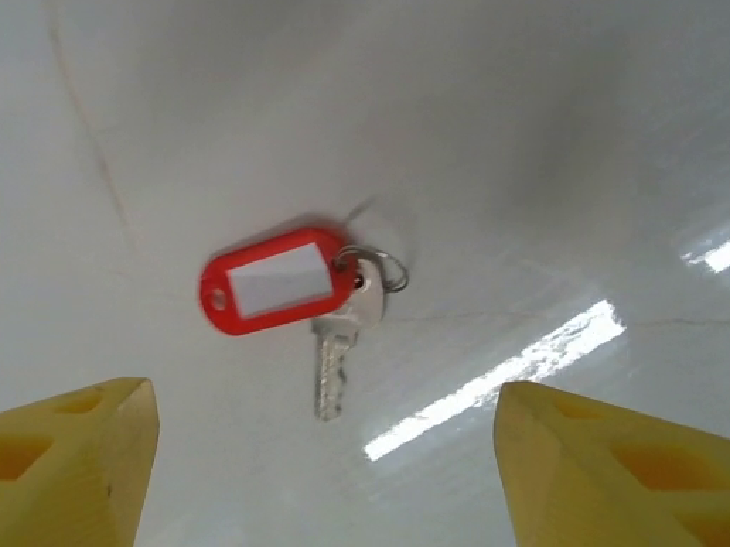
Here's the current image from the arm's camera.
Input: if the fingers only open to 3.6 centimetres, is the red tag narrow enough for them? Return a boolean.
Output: true
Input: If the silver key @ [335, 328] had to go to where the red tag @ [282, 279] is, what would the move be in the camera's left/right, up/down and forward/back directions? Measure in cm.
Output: left by 1.4 centimetres, up by 1.3 centimetres, forward by 0.0 centimetres
